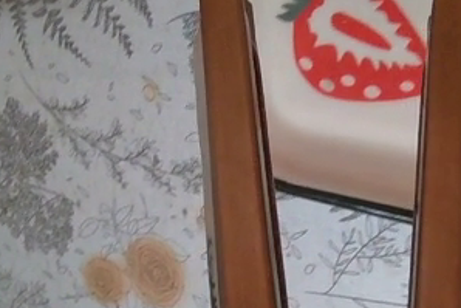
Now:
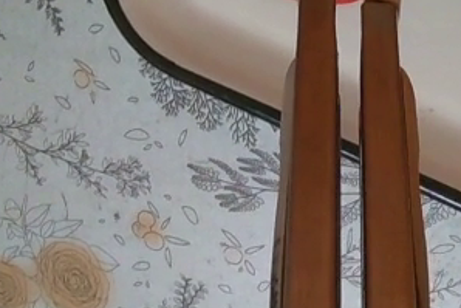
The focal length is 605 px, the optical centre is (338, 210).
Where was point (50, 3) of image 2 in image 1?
[121, 31]
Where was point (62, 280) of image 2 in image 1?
[147, 272]
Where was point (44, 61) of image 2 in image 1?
[120, 81]
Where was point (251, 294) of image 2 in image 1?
[299, 278]
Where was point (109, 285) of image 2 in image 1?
[183, 275]
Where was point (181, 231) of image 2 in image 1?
hidden
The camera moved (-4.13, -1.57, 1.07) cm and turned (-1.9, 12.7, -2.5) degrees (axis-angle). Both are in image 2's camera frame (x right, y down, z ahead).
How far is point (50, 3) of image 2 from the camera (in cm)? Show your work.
In image 1: (121, 31)
Lens distortion: small
With the camera's turn undone = (121, 31) rotated by (1.9, -12.7, 2.5) degrees = (-40, -27)
Parallax in x = -40 - 50 = -90 px
Pixels from centre = -40 - 338 = -378 px
Depth = (focal length · move right - pixels from centre · move ahead) / parallax = (605 · (-4.13) - (-378) · 1.07) / (-90) = (-2498.65 - (-404.46)) / (-90) = -2094.19 / (-90) = 23.3 cm
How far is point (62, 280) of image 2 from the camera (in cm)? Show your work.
In image 1: (147, 272)
Lens distortion: small
With the camera's turn undone = (147, 272) rotated by (1.9, -12.7, 2.5) degrees = (-16, 245)
Parallax in x = -16 - 62 = -78 px
Pixels from centre = -16 - 338 = -354 px
Depth = (focal length · move right - pixels from centre · move ahead) / parallax = (605 · (-4.13) - (-354) · 1.07) / (-78) = (-2498.65 - (-378.78)) / (-78) = -2119.87 / (-78) = 27.2 cm
